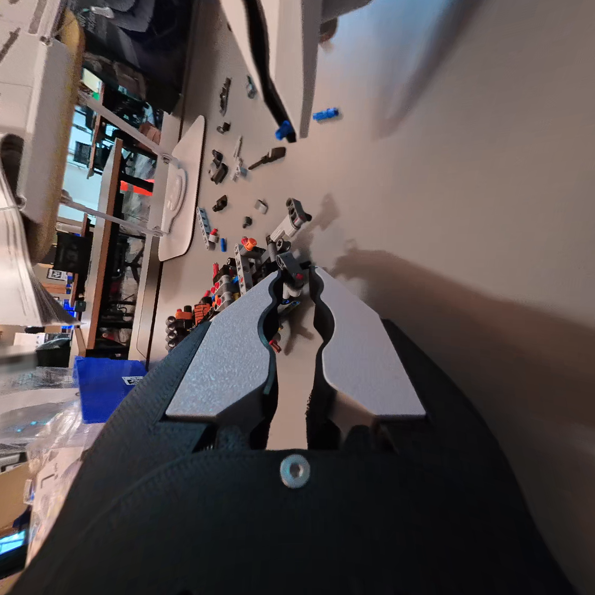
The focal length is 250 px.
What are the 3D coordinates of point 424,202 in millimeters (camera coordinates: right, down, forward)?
(68, -51, 134)

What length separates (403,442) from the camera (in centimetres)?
5.7

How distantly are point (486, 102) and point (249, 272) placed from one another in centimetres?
16.5

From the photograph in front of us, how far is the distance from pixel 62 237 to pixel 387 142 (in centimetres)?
392.0

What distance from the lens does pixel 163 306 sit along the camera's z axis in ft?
1.45

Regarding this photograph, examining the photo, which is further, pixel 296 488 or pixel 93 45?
pixel 93 45

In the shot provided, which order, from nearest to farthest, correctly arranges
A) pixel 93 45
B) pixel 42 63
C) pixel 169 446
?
pixel 169 446
pixel 42 63
pixel 93 45

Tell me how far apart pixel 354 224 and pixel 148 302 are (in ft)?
1.62

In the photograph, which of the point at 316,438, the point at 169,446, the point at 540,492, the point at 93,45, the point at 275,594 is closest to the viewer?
the point at 275,594

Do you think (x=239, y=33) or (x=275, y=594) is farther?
(x=239, y=33)

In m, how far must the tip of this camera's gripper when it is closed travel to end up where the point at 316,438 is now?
0.11

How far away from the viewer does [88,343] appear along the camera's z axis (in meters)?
1.39

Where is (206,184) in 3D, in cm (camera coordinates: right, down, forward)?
(-13.2, -16.3, 36.1)

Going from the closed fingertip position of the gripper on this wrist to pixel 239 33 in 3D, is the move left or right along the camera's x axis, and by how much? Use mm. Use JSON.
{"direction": "left", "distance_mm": 27}

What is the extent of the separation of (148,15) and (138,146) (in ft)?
13.98

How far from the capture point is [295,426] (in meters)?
0.18

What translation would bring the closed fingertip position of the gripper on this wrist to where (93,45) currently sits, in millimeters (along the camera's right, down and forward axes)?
(-346, -412, 271)

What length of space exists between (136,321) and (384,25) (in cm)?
64.2

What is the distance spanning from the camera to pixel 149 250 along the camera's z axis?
0.57m

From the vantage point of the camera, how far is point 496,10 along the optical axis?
4.68 inches

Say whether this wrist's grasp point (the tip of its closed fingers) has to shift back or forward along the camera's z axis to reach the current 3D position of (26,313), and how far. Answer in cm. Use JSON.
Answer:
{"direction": "forward", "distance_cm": 15.6}

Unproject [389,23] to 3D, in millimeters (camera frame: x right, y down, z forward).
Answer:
(60, -178, 162)

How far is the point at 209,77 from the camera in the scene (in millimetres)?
403

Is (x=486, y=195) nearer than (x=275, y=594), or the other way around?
(x=275, y=594)

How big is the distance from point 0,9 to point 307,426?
58.1 centimetres

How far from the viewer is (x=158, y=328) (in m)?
0.45

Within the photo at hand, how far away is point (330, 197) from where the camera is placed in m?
0.18
